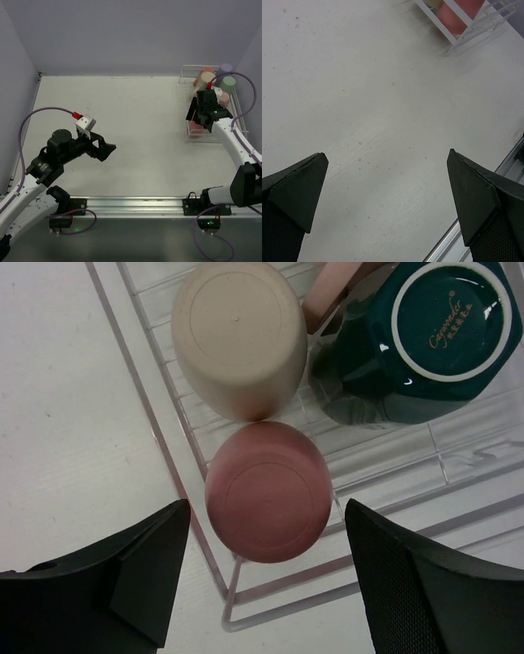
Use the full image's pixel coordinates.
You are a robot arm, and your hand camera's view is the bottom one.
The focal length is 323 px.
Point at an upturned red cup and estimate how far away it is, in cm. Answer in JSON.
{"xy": [268, 491], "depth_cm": 13.4}
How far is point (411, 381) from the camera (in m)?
0.125
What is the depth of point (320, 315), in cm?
18.2
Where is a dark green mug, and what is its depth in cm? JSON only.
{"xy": [422, 331], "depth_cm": 12.2}
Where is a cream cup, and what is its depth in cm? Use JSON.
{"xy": [239, 337], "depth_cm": 12.9}
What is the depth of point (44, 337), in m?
0.273
